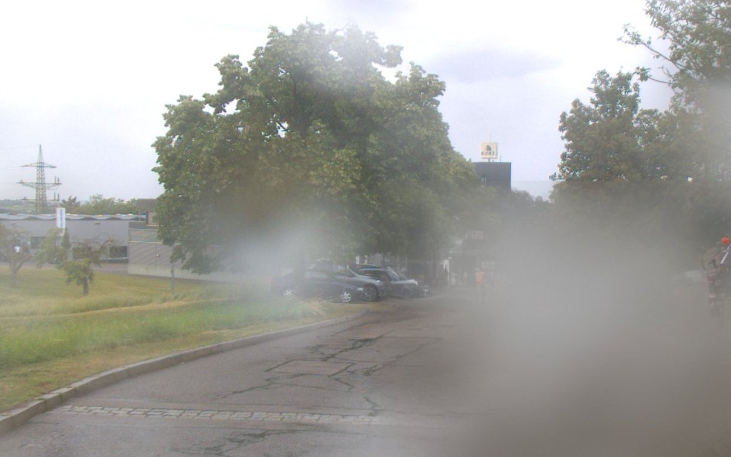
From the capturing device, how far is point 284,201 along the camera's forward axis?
2940cm

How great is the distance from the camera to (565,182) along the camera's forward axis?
1273 inches

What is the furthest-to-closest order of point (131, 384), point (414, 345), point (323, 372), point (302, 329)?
1. point (302, 329)
2. point (414, 345)
3. point (323, 372)
4. point (131, 384)

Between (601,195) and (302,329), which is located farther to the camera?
(601,195)

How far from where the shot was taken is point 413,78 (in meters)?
31.1

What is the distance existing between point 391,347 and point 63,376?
7865 millimetres

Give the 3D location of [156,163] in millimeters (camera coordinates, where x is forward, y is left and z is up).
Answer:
(31504, 6778, 2019)

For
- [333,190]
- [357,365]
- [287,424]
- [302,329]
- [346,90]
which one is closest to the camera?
[287,424]

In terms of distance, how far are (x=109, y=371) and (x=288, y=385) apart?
228cm

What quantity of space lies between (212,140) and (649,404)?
21714 millimetres

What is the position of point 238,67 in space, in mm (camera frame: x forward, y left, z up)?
(30059, 3925, 4716)

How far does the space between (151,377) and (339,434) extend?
15.1 feet

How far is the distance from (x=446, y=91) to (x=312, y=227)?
21.0 ft

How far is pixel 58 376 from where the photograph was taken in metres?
11.2

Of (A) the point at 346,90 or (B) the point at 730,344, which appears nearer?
(B) the point at 730,344

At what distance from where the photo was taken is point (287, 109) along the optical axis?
3225cm

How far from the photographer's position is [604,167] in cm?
3038

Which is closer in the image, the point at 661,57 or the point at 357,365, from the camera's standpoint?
the point at 661,57

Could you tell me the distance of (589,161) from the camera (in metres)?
31.3

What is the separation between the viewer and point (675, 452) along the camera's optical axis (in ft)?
28.7

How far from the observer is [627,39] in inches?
373

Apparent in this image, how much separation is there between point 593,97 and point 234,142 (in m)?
12.9

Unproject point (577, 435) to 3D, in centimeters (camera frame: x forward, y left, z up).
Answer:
(942, -209, -194)
